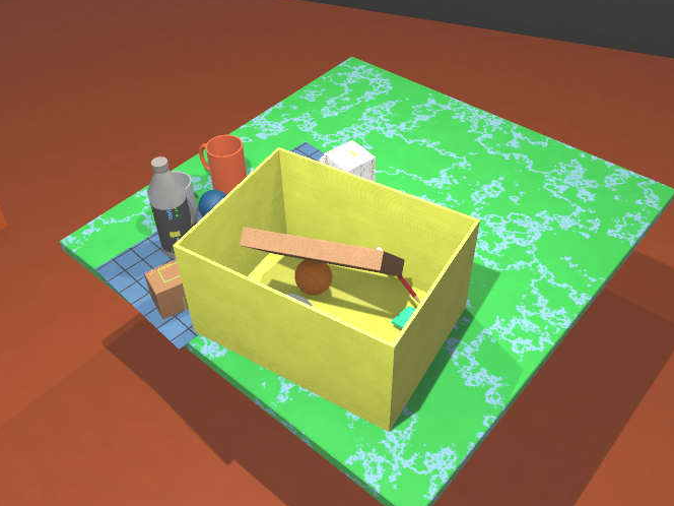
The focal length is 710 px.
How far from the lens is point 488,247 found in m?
1.427

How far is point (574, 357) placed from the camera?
2.265 metres

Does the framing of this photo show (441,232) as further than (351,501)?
No

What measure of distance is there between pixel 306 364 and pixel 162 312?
1.042 ft

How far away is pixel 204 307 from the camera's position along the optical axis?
1.208m

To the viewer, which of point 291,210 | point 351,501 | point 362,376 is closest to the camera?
point 362,376

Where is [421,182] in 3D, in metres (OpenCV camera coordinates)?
(0.188, -0.157, 1.574)

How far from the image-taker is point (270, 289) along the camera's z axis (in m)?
1.063

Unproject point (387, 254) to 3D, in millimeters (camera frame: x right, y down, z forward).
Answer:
(80, 2, 1134)

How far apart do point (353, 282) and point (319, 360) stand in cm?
27.8

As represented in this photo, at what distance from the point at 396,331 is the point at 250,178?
0.379m

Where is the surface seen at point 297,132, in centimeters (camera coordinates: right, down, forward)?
(-9.5, -29.3, 171.6)

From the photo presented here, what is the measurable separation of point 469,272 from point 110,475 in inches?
51.35

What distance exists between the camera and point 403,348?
1.027m

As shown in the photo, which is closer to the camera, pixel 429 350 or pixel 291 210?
pixel 429 350

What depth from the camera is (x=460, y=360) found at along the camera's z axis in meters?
1.236

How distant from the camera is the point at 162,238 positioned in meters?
1.390

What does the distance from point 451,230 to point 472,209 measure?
1.057 ft

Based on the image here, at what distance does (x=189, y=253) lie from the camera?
112.0cm

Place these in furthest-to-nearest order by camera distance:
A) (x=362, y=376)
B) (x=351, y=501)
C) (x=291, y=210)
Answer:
(x=351, y=501) → (x=291, y=210) → (x=362, y=376)

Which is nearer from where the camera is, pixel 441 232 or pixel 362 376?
pixel 362 376

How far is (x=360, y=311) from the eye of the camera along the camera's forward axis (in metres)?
1.312

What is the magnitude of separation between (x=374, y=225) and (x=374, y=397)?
34.1cm
